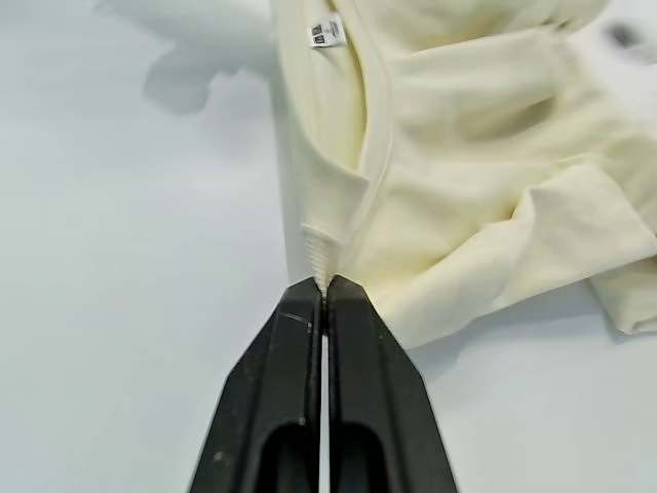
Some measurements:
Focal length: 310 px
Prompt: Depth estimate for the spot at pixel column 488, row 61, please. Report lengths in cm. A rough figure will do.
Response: 19 cm

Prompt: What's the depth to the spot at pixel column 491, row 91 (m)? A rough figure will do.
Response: 0.19 m

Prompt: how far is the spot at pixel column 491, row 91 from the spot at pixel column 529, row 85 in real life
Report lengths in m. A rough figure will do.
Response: 0.03 m

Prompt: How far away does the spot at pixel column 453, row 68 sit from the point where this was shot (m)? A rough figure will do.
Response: 0.19 m

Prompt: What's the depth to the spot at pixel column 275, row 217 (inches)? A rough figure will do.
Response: 6 in

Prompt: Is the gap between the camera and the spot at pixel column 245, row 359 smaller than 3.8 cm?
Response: No

